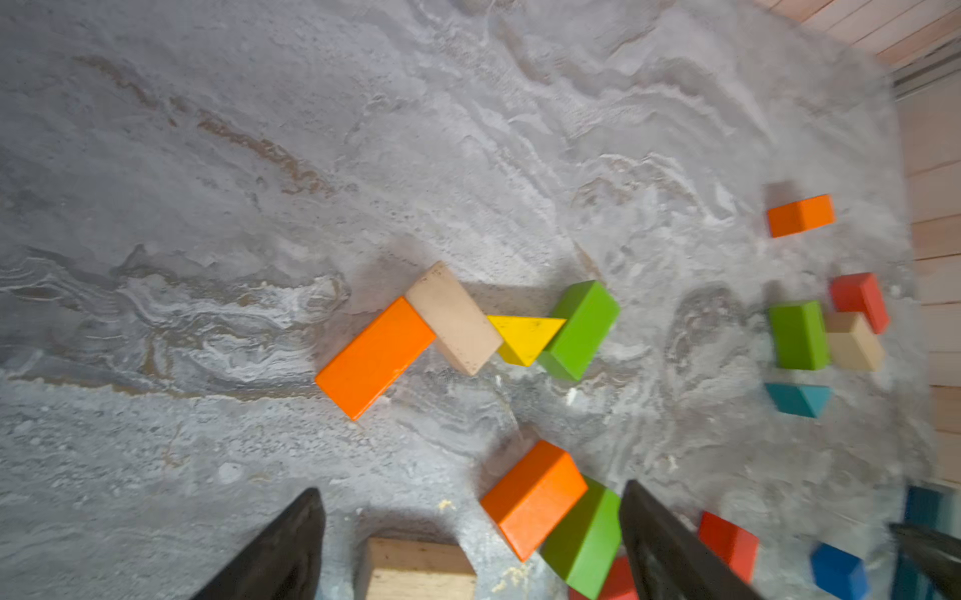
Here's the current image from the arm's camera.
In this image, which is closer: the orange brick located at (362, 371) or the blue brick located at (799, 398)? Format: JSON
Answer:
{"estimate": "orange brick"}
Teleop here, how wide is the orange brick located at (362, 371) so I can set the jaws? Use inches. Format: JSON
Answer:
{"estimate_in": 1.1}
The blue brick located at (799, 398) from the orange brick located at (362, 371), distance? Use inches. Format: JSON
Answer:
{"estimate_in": 15.4}
